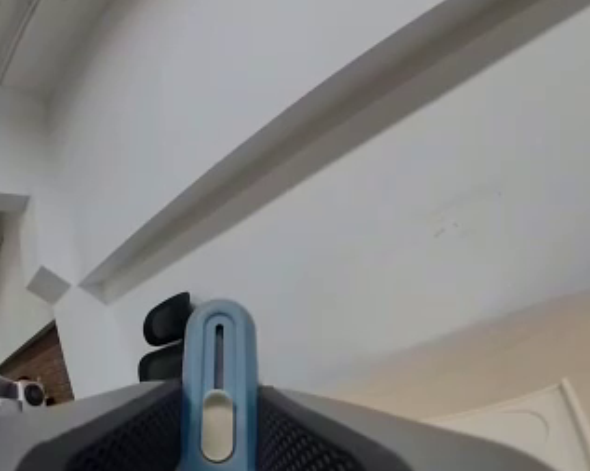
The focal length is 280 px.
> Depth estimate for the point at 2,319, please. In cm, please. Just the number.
198.6
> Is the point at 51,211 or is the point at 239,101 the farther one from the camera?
point at 51,211
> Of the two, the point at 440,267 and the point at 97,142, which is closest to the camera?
point at 440,267
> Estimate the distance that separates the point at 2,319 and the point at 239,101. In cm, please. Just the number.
352.6
